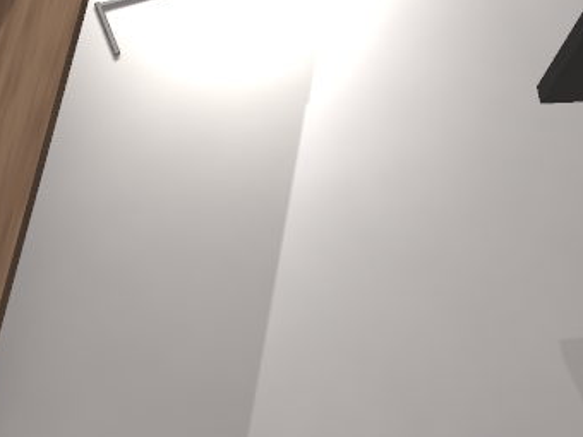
In camera coordinates, point x=268, y=84 has a depth of 58 centimeters.
The z-distance from the camera to point x=391, y=117 is 58 centimeters.
From point x=64, y=45 to point x=136, y=53 it is 4 centimeters.
The range from the camera to point x=136, y=53 is 58 centimeters.
From the viewpoint of this photo, point x=64, y=45 is 56 centimeters away.
The actual distance between point x=21, y=16 and point x=391, y=117 is close to 18 centimeters.
In the real scene, point x=268, y=84 and point x=232, y=352 are separated by 13 centimeters, point to point.
